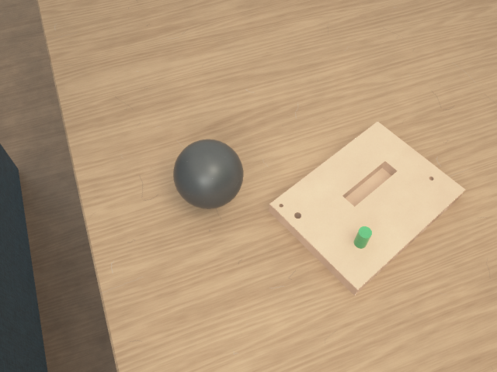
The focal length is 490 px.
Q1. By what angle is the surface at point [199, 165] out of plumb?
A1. 68°.

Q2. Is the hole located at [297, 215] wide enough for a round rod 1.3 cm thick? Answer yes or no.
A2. No.

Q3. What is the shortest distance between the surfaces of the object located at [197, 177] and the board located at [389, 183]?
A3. 3.2 cm.

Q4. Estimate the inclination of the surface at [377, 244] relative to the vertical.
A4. 90°.

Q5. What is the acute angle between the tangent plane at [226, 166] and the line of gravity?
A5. 53°.

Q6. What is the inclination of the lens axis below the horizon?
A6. 58°.

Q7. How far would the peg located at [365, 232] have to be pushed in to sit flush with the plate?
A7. 2.2 cm.

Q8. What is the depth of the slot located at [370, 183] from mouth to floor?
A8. 1.3 cm.

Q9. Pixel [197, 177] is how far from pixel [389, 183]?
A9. 19.2 cm.

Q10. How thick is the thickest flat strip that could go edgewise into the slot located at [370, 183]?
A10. 1.6 cm.

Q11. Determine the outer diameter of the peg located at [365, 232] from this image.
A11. 1.2 cm.

